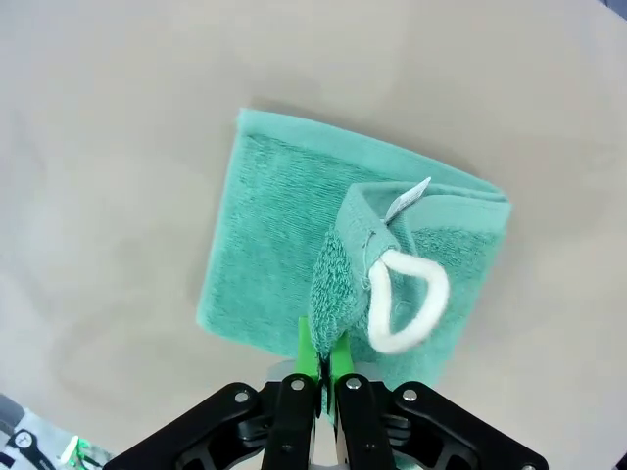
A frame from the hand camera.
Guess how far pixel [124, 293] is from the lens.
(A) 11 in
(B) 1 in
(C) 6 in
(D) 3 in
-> A
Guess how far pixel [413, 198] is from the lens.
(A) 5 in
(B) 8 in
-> B
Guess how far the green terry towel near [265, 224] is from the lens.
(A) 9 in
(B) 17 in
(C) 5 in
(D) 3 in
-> A
